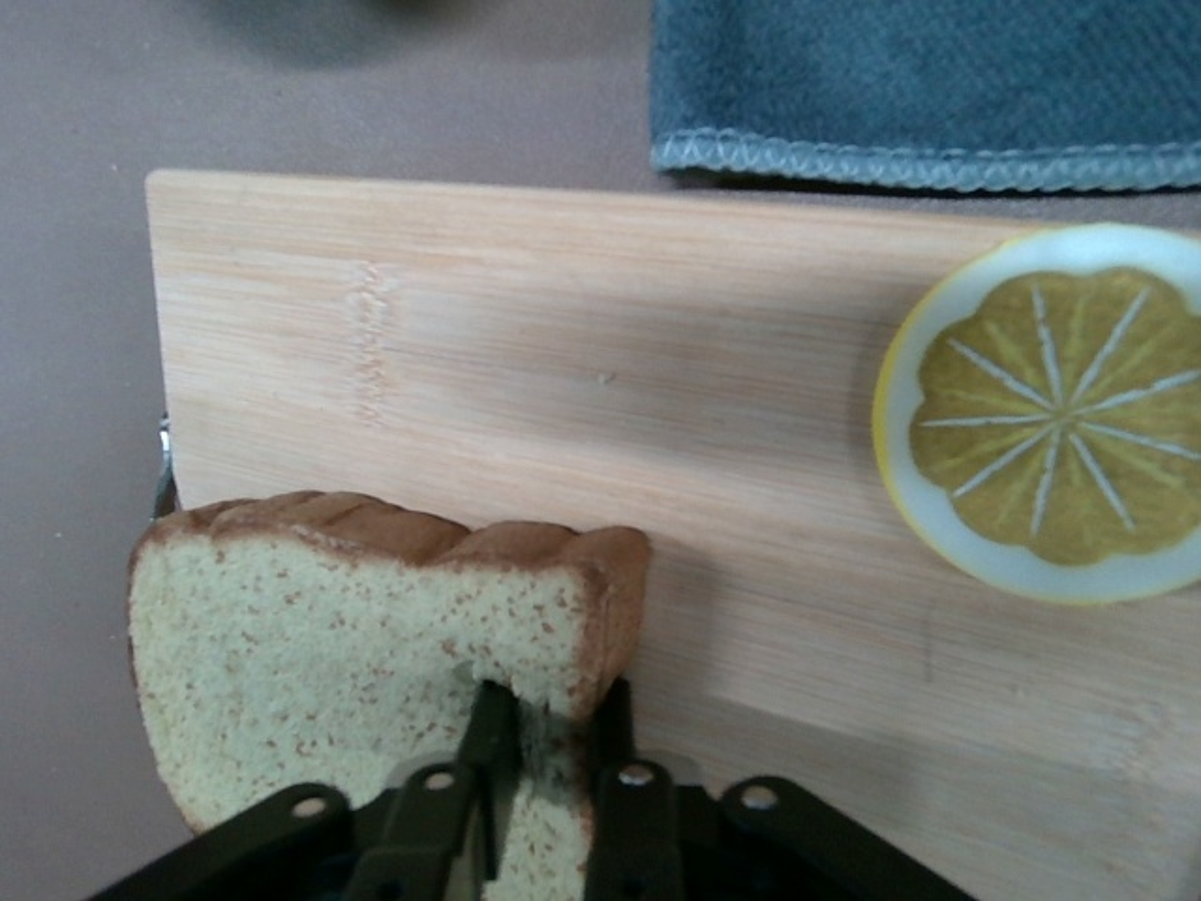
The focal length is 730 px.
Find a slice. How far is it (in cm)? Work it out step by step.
Pixel: (1036, 423)
Edge pixels: (1037, 235), (1037, 595)
Size in pixels = 595 - 235 = 360 px
True size ~ 5.7 cm
Depth = focal length * true size / size in pixels = 730 * 5.7 / 360 = 11.6 cm
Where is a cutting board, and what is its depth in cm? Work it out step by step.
Pixel: (473, 355)
Edge pixels: (663, 750), (692, 199)
Size in pixels = sqrt((692 - 663)**2 + (750 - 199)**2) = 552 px
True size ~ 11.3 cm
Depth = focal length * true size / size in pixels = 730 * 11.3 / 552 = 14.9 cm
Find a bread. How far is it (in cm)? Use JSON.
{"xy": [314, 633], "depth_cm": 16.3}
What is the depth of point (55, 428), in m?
0.23
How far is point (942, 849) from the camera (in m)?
0.14
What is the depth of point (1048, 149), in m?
0.11
